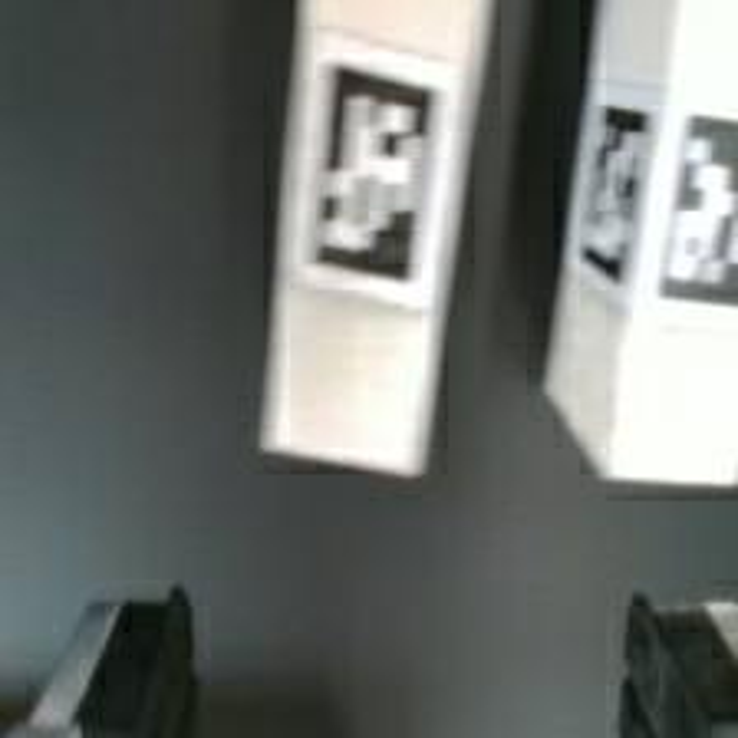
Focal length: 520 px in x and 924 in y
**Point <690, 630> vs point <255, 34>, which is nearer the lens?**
point <690, 630>

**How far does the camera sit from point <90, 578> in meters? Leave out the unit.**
0.133

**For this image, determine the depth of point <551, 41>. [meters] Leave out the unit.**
0.122

